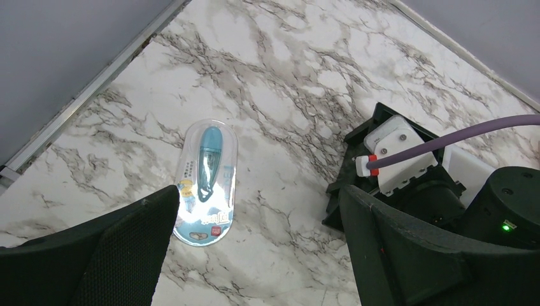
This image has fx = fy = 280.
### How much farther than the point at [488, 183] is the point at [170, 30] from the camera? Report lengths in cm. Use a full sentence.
The point at [170, 30] is farther from the camera than the point at [488, 183] by 22.0 cm.

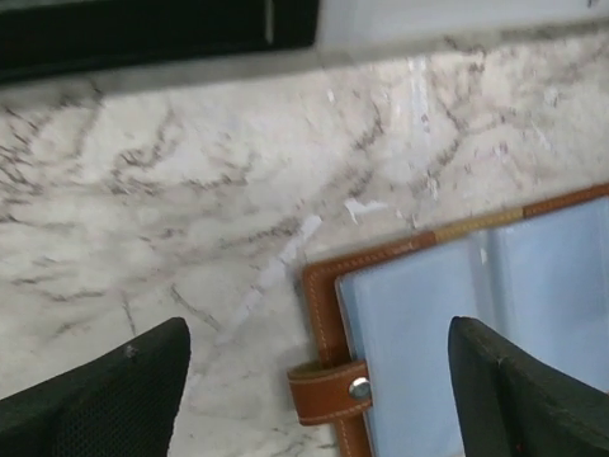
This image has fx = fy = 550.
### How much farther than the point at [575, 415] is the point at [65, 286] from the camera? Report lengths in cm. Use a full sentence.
The point at [65, 286] is farther from the camera than the point at [575, 415] by 12.5 cm.

